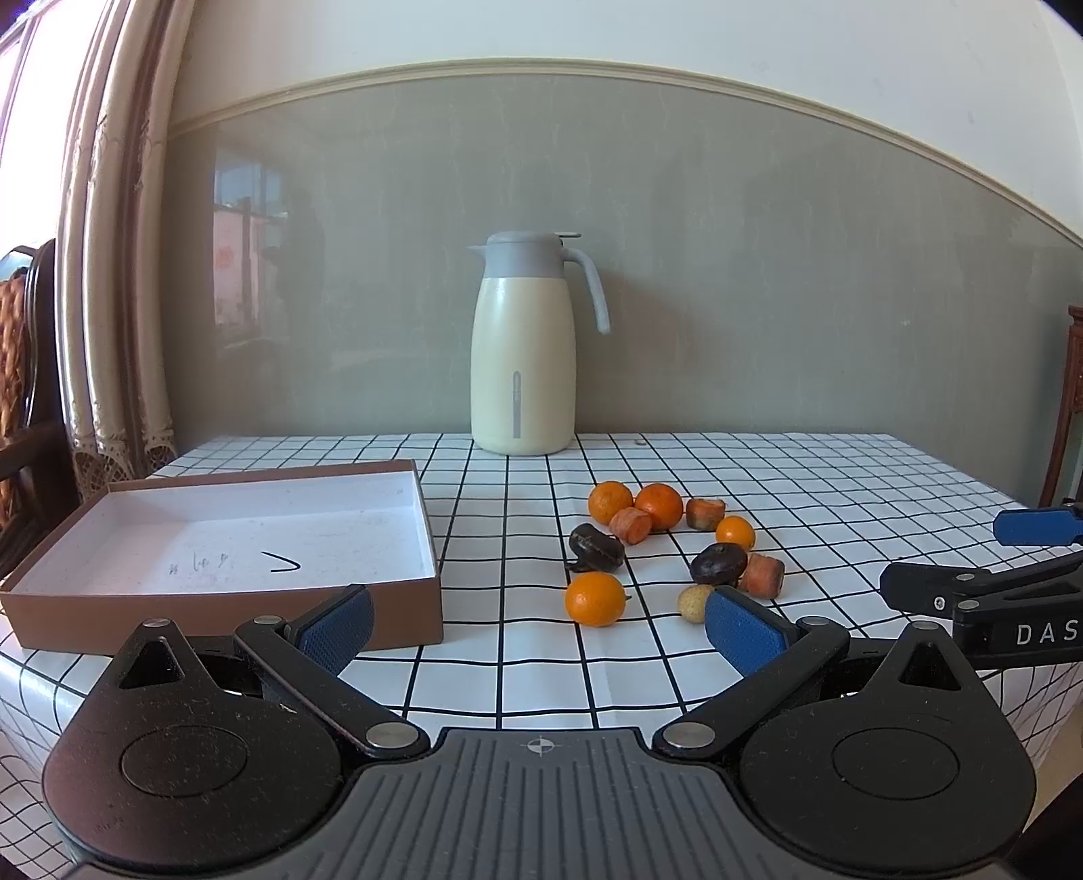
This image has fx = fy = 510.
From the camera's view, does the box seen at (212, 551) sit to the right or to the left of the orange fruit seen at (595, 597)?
left
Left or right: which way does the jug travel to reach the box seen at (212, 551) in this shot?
left
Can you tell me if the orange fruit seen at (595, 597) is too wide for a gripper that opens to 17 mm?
Yes.
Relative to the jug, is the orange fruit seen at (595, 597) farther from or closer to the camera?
closer
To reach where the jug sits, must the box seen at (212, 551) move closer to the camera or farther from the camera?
farther
